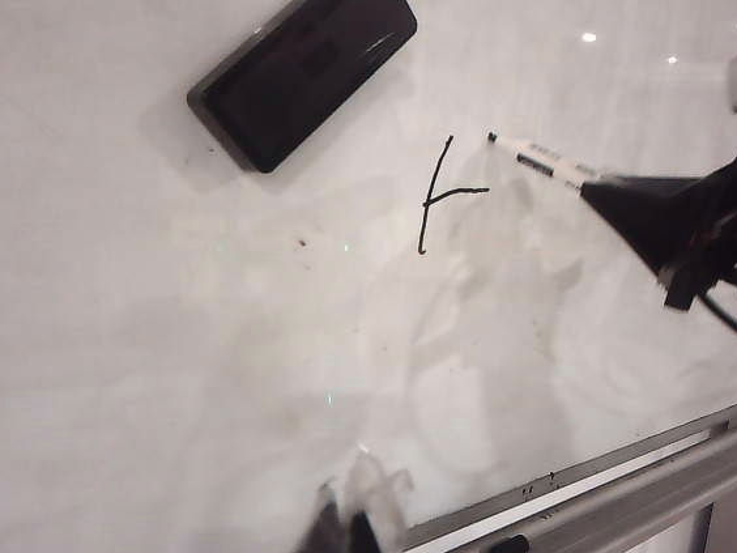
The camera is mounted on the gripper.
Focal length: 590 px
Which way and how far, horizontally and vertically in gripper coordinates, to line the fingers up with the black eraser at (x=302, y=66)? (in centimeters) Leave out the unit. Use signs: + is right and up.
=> (-4.0, 3.1)
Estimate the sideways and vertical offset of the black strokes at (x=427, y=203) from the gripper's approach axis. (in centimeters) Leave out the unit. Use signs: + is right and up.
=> (2.6, -6.4)
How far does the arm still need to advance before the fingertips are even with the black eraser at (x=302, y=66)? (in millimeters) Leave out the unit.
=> 245
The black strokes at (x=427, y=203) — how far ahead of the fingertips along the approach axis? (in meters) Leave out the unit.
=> 0.306
